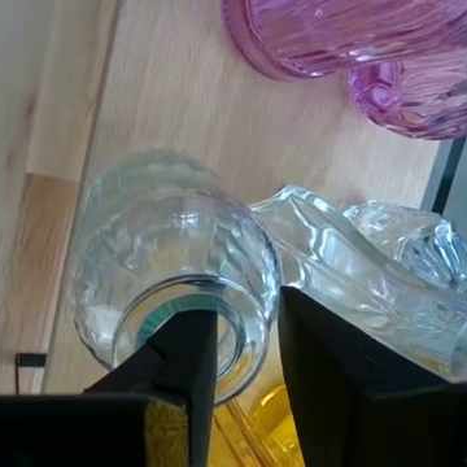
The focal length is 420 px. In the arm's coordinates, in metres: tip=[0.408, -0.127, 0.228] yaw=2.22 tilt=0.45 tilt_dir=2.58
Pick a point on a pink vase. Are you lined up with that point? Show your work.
Pink vase: at (301, 38)
Going straight down, the gripper lands at: (95, 200)
Error right in the image ≈ 0.046 m
Error up in the image ≈ 0.078 m
Image right, in the arm's axes = (cos(yaw), sin(yaw)) = (cos(2.22), sin(2.22)) = (-0.605, 0.797)
Image up, in the arm's axes = (-sin(yaw), cos(yaw)) = (-0.797, -0.605)
Move = error right * image right + error up * image up = 0.046 * (-0.605, 0.797) + 0.078 * (-0.797, -0.605) = (-0.090, -0.011) m
Goal = tip + move = (0.408, -0.127) + (-0.090, -0.011) = (0.318, -0.138) m
Length of the move = sqrt((-0.090)^2 + (-0.011)^2) = 0.091 m
Lined up (within 0.02 m)? 0.091 >= 0.02, so no
